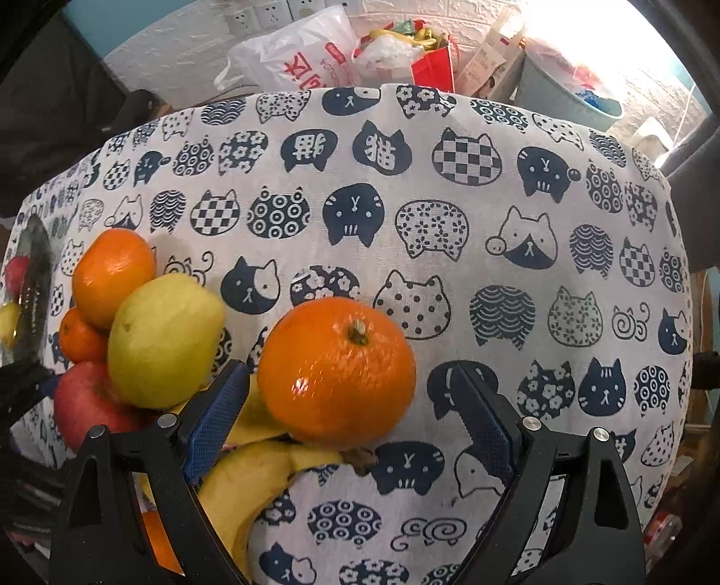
Input: How far back from the lens is pixel (435, 168) (centimetres)? Round it.
Output: Roughly 15 centimetres
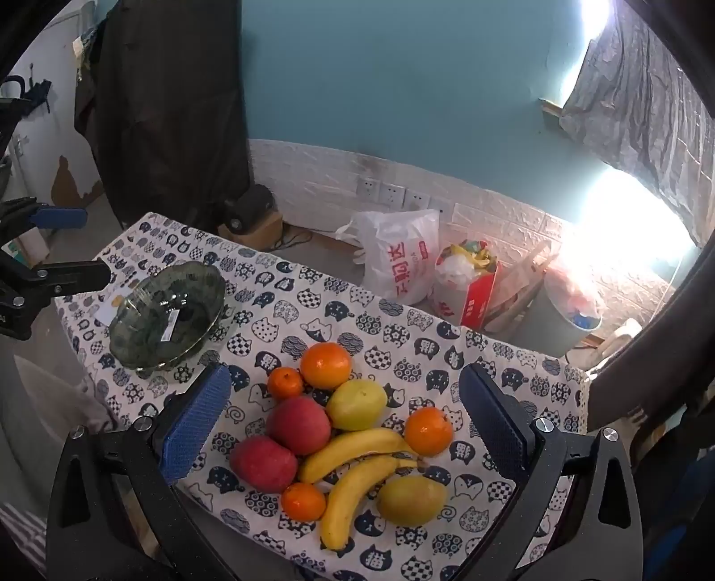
Input: How far back from the lens is pixel (419, 123) (centimetres)? Round it.
Output: Roughly 68 centimetres
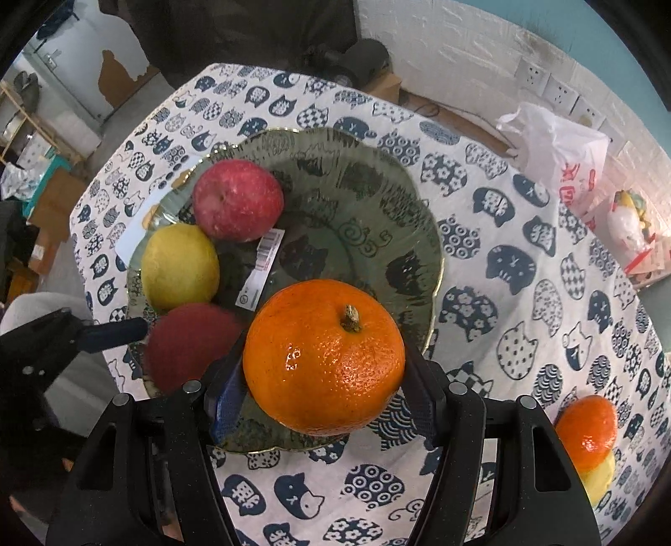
Input: How far back from the lens is pixel (258, 386) (centimetres)? Round it.
Output: Roughly 8 centimetres
